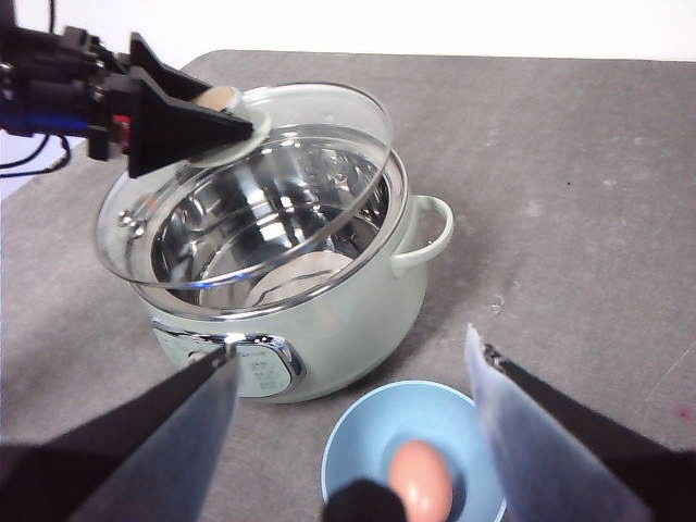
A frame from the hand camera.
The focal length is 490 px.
Judging from the image, how far is the egg @ (421, 479) from the steamer @ (359, 306)? -> 121 mm
Quick sanity check: the steamer @ (359, 306) more than 500 mm out from the camera? -> No
What depth would a depth sensor at the camera report for the egg @ (421, 479)? -> 323 mm
What is the Euclidean distance between the surface at (157, 65) and the blue plate @ (370, 436)? -> 330 mm
